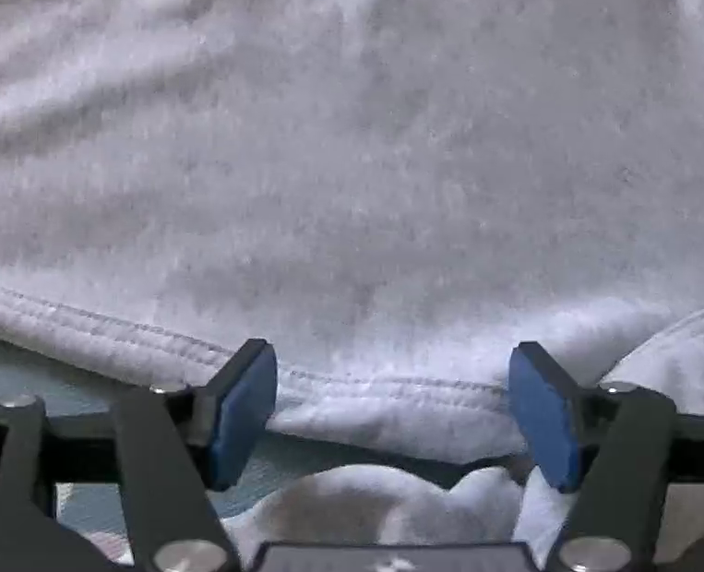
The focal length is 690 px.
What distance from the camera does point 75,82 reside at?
20.7 cm

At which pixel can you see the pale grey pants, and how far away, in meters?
[309, 89], 0.213 meters

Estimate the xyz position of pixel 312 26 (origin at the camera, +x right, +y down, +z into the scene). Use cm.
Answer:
(-1.4, -8.7, 22.0)

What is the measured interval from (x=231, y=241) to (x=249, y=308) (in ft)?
0.07

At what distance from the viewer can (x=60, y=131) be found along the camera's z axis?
0.20 metres

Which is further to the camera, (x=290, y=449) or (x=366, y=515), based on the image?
(x=290, y=449)

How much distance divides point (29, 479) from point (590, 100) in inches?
8.23

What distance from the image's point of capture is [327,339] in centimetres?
18.6

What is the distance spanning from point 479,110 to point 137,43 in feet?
0.38

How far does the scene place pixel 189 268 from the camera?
19.0 cm

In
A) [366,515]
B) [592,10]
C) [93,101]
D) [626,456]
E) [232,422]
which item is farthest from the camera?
[592,10]

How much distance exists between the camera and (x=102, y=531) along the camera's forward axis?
0.16 meters

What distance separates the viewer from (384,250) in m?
0.20

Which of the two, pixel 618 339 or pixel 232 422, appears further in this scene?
pixel 618 339

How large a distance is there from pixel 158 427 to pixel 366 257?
0.11 meters

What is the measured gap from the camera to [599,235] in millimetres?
204

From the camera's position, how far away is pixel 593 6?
0.24 metres

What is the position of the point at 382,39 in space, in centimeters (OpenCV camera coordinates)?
(1.0, -8.3, 22.0)
